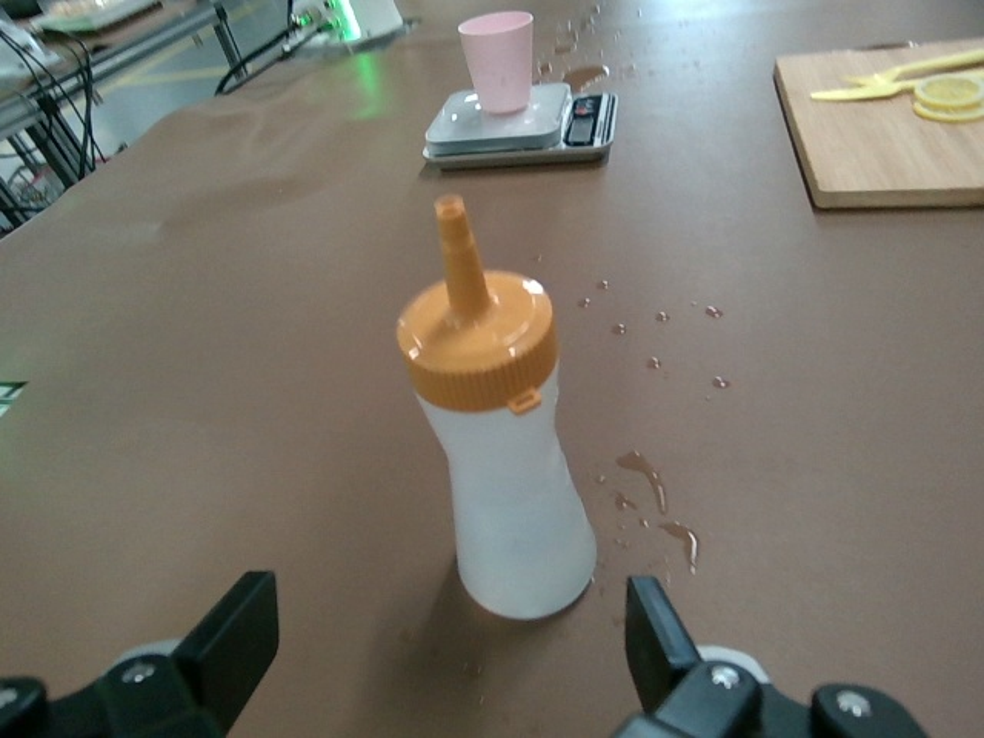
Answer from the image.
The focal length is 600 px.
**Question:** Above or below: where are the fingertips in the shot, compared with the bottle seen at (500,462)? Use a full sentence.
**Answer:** In the shot, the fingertips are below the bottle seen at (500,462).

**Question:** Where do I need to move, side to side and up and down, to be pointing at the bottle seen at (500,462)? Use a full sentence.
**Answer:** Lining up the fingers on the bottle seen at (500,462) means moving them 0.013 m to the right and 0.023 m up.

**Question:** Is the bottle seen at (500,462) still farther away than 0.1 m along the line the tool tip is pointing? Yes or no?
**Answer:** no

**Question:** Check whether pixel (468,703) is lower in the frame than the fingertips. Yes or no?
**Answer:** Yes.

